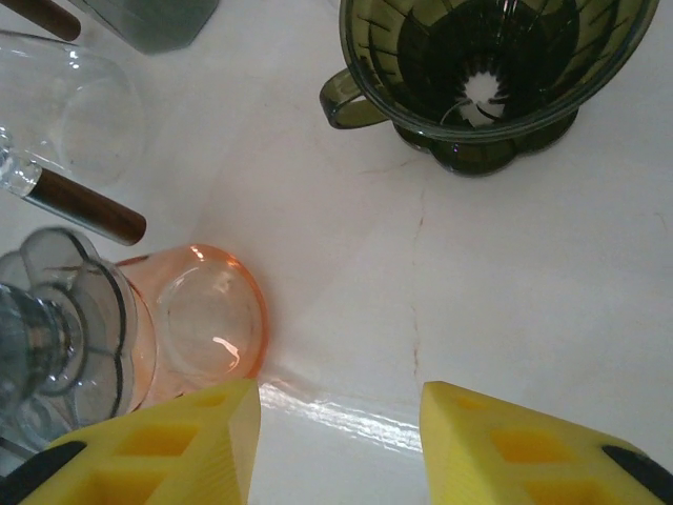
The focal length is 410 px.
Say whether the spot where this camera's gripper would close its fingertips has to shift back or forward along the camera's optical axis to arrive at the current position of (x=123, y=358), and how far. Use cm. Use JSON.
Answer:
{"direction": "forward", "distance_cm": 7.5}

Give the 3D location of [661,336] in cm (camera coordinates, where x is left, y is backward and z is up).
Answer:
(-15.2, -18.9, -3.9)

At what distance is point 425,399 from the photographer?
0.089 meters

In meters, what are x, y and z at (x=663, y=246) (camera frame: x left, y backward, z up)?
(-0.153, -0.191, 0.003)

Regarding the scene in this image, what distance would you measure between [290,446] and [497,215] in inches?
7.11

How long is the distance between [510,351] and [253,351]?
148 millimetres

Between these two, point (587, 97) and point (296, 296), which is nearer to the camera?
point (587, 97)

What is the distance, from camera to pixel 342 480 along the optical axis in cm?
23.8

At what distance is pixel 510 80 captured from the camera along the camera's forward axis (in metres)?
0.209

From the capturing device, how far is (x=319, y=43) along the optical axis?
0.254m

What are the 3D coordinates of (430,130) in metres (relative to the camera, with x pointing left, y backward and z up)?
(-0.034, -0.148, 0.044)

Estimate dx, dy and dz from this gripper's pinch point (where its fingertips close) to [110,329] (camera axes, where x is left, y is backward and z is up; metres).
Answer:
(0.092, -0.072, 0.002)

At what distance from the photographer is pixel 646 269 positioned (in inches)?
7.58

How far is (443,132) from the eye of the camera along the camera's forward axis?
14.7 cm

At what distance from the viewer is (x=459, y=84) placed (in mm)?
219

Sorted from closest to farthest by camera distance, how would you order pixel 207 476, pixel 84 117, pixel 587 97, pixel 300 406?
pixel 207 476 < pixel 587 97 < pixel 300 406 < pixel 84 117

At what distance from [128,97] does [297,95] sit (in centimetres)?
13.8

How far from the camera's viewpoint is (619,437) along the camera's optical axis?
0.193m

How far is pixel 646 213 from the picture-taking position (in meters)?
0.193

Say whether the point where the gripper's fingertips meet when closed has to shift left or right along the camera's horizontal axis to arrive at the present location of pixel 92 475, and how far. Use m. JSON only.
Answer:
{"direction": "left", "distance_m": 0.035}

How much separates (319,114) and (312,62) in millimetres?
34

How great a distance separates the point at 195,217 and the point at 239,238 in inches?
1.51

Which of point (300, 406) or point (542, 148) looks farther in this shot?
point (300, 406)

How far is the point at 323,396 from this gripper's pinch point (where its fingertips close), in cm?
15.9

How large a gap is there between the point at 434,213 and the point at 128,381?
169mm

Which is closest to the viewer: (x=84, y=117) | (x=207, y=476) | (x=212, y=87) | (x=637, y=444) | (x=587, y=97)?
(x=207, y=476)

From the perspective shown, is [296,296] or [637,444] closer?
[637,444]
